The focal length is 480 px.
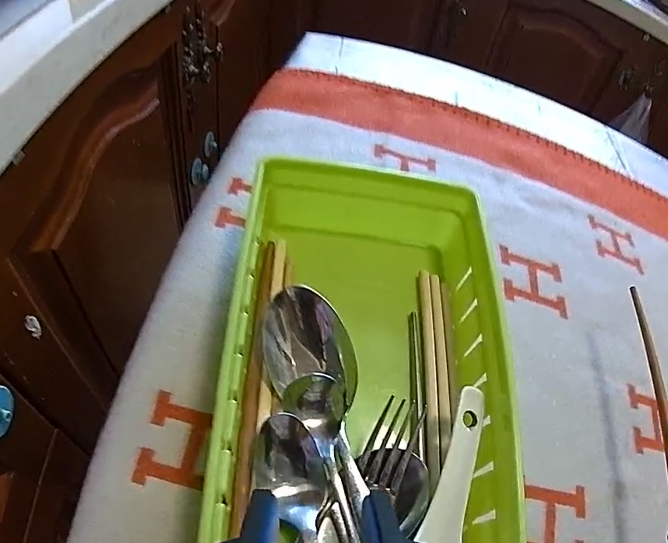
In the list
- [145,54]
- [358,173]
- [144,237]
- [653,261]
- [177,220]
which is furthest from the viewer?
[177,220]

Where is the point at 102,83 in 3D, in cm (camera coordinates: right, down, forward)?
(-17.2, -15.5, 32.2)

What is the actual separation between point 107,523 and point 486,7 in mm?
931

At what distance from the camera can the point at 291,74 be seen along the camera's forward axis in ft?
1.294

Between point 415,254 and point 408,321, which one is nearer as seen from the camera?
point 408,321

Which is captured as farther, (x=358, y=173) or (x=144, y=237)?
(x=144, y=237)

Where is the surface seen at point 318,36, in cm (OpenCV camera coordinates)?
(-1.3, -25.5, 46.9)

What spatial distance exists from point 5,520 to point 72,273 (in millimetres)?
199

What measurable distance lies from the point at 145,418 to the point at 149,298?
36.0 cm

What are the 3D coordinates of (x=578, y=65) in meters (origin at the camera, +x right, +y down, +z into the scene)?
(0.477, -0.440, 0.809)

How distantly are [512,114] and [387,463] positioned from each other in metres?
0.368

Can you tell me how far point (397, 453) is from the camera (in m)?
0.190

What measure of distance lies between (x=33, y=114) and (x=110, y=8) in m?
0.105

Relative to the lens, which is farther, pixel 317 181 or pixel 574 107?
pixel 574 107

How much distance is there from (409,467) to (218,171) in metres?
0.219

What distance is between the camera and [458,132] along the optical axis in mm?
377

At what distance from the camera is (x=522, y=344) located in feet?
0.837

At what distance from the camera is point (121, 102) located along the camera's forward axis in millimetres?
372

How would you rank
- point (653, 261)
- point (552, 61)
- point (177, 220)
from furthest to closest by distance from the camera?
point (552, 61)
point (177, 220)
point (653, 261)

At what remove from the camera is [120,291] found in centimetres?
44.7

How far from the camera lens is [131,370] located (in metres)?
0.211

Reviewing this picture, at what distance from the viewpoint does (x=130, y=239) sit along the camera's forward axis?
0.455 m

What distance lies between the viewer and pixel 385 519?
0.094 metres
